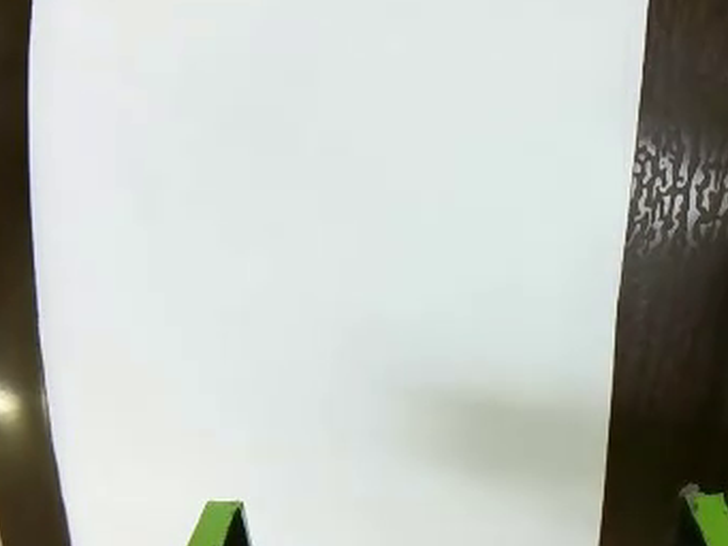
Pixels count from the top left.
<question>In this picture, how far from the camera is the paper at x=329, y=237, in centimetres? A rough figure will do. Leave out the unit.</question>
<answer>20</answer>
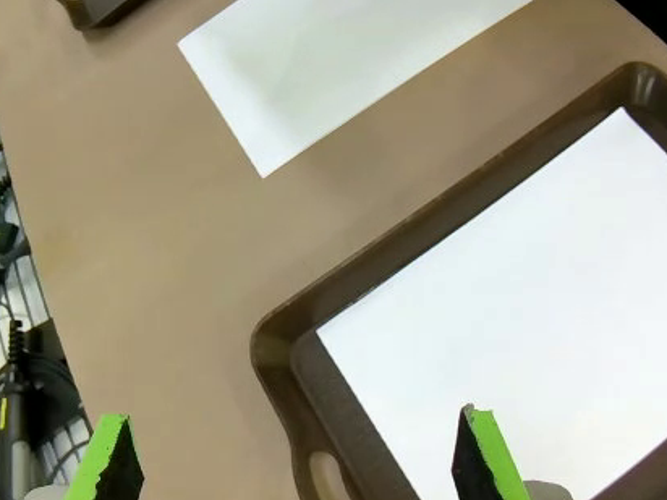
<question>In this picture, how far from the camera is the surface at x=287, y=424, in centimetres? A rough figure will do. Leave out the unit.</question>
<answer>39</answer>
